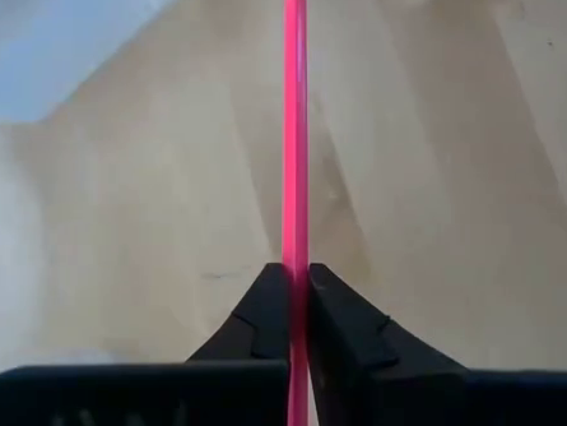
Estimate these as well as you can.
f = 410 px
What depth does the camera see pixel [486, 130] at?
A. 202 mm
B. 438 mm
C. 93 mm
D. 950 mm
A
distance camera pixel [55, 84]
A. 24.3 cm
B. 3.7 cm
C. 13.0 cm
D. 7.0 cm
A
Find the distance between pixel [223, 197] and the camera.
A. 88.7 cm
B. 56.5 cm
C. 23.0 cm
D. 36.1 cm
C
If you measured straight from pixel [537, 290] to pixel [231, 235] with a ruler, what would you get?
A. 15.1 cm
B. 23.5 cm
A
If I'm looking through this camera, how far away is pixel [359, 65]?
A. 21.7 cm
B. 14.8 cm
A
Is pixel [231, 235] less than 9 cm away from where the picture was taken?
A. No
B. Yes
A
